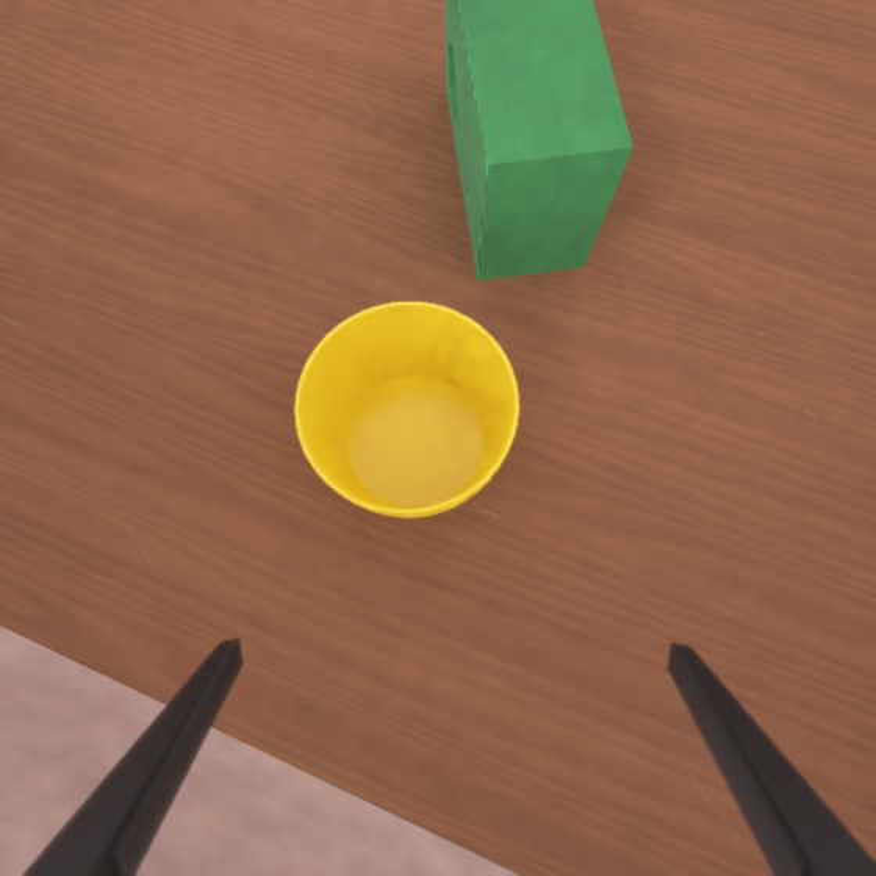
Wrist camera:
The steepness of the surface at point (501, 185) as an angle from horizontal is 90 degrees.
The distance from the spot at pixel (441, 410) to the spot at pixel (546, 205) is 5 inches.
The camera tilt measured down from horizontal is 74 degrees.
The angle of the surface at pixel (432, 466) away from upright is 90 degrees.
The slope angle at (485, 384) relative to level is 79 degrees.
